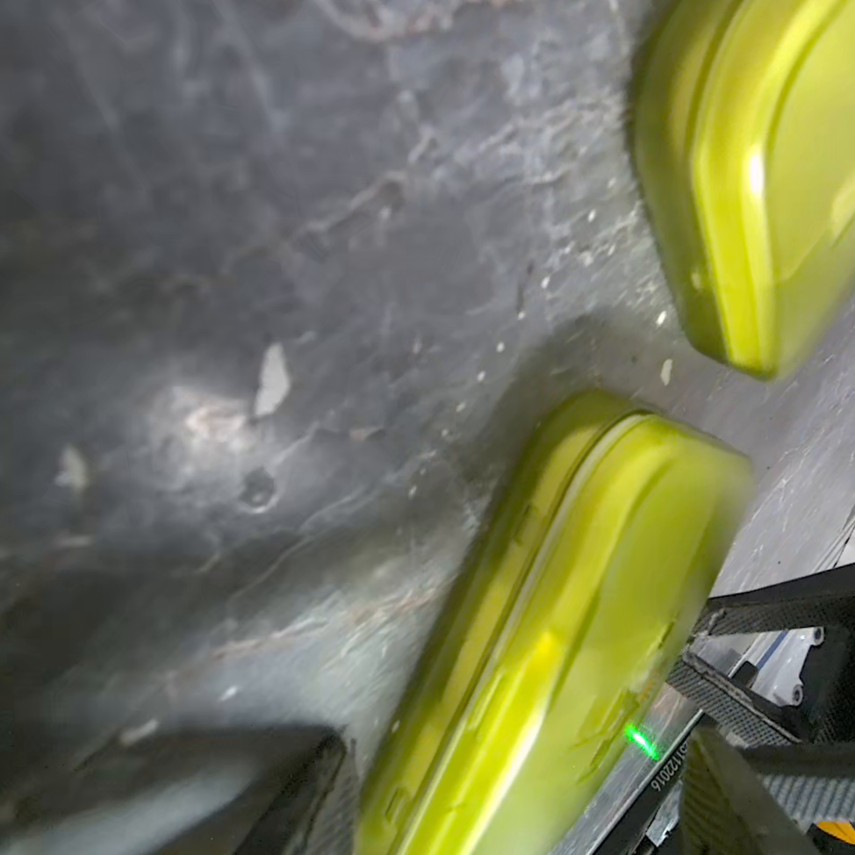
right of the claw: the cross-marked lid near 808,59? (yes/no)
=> Yes
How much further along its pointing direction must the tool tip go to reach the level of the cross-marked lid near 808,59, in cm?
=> 1.8 centimeters
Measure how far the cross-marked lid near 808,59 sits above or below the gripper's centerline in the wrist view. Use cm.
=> 9.4 centimeters up
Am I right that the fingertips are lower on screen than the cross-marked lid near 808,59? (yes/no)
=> Yes
